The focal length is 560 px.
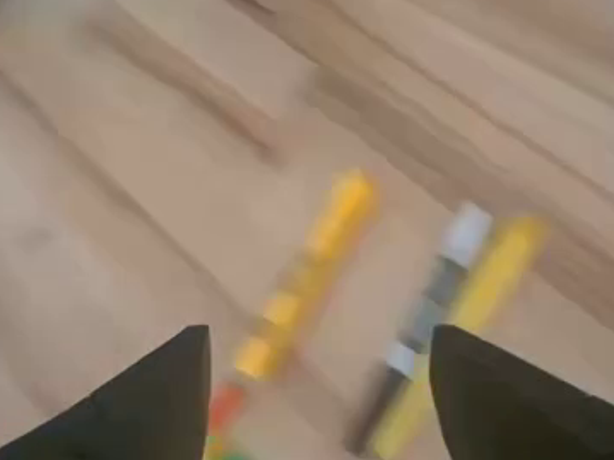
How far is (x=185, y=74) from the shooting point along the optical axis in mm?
360

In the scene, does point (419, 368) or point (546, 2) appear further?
point (546, 2)

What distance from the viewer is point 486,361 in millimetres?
88

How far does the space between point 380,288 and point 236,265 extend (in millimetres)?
83

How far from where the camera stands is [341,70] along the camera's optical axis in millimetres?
329

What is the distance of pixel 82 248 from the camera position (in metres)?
0.35

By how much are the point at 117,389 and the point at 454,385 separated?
2.19 inches

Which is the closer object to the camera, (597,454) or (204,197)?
(597,454)

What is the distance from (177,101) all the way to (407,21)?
0.15 meters

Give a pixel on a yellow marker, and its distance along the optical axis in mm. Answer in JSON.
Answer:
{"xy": [303, 277], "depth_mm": 292}

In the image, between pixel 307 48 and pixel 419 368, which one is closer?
pixel 419 368

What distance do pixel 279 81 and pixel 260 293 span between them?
129 mm

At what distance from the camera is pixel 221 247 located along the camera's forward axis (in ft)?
1.06

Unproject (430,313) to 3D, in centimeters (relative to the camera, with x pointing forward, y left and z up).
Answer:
(27.9, -6.1, -4.2)

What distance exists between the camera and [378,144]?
1.022 ft

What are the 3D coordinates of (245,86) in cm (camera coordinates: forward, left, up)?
(34.5, 3.9, 8.8)

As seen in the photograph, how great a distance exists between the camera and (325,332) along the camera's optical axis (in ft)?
0.97

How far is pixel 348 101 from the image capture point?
323 millimetres
